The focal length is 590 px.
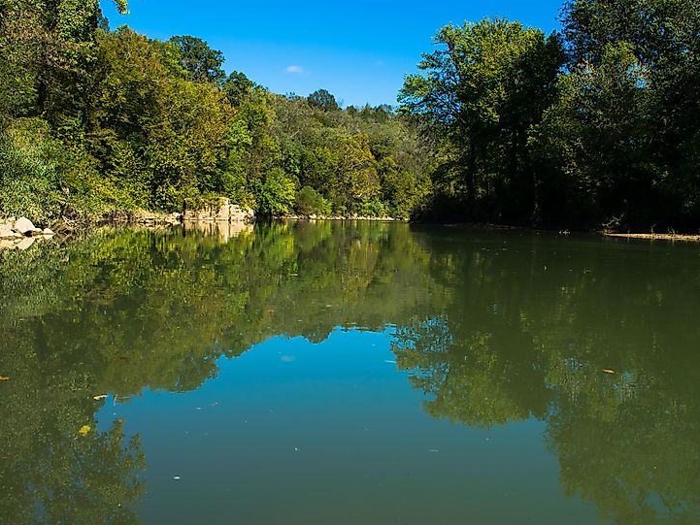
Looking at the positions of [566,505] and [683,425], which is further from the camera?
[683,425]

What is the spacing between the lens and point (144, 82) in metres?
34.5

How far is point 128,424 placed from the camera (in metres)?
3.83

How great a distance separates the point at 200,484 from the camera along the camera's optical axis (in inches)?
119

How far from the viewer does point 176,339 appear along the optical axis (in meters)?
6.10

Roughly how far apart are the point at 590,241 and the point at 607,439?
2262 centimetres

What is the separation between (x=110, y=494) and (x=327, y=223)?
4531 centimetres

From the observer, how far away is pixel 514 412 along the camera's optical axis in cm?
428

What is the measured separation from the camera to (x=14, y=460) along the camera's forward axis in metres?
3.26

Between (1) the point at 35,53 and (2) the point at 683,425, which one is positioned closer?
(2) the point at 683,425

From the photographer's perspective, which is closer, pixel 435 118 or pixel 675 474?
pixel 675 474

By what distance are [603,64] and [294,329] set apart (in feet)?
92.9

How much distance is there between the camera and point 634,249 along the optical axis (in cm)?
1970

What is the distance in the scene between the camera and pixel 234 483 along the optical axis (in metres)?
3.03

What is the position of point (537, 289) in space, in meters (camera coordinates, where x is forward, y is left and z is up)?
(10.14, -3.19, -0.46)

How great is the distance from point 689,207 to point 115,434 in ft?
91.6

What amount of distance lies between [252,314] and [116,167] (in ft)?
95.9

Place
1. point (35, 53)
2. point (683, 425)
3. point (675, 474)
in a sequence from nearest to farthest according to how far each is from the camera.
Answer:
point (675, 474), point (683, 425), point (35, 53)

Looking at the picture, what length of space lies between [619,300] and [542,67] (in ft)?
97.8

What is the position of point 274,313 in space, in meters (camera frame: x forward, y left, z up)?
(7.70, 0.98, -0.67)

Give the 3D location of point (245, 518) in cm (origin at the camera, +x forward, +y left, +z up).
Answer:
(271, 48, -117)

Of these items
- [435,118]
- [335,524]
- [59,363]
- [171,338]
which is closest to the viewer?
[335,524]

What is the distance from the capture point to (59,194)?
24475 mm
